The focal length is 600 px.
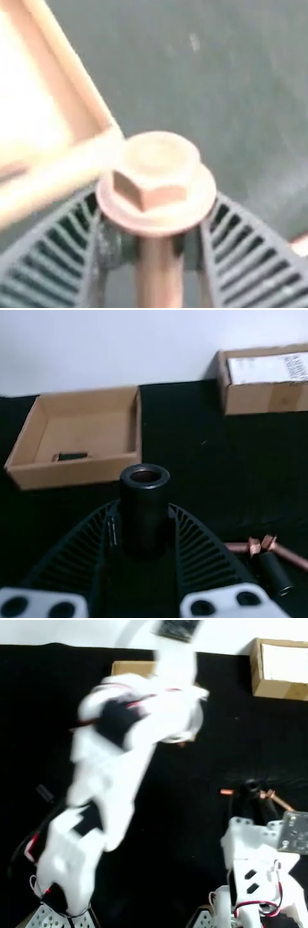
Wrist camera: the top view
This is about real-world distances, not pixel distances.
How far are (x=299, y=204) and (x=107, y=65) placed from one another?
0.533ft

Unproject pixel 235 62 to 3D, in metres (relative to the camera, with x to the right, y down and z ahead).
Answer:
(0.058, -0.066, 0.425)

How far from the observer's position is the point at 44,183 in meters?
0.371

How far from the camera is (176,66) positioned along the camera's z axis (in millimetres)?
421

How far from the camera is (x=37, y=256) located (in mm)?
102

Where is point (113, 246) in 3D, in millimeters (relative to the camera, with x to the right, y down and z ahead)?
(-7, 18, 116)

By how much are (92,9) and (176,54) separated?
0.071 meters

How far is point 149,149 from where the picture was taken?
0.116 metres

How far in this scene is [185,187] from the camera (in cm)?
10.9

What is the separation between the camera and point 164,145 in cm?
11.7

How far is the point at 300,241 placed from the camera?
377mm

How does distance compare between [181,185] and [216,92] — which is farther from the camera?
[216,92]

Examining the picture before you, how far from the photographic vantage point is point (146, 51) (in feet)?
1.394

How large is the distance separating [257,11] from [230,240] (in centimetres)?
36.9

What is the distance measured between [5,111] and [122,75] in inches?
3.19

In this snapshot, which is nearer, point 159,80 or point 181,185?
point 181,185

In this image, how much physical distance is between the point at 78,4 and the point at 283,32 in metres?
0.154

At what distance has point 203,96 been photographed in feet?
1.351

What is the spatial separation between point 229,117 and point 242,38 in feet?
0.225

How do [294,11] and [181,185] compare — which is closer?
[181,185]

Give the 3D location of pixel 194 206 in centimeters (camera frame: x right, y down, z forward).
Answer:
(0.7, 1.0, 11.2)
